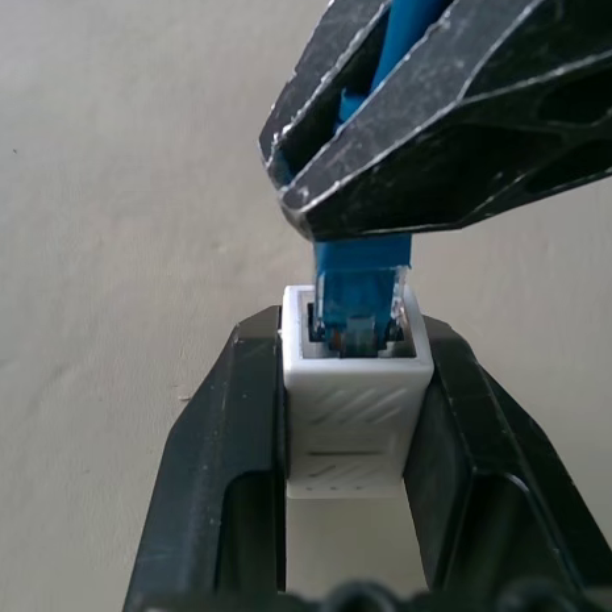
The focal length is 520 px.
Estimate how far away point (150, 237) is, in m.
0.112
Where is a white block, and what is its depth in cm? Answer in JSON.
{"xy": [353, 407], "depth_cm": 7.3}
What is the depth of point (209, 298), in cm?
11.1
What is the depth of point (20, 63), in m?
0.117
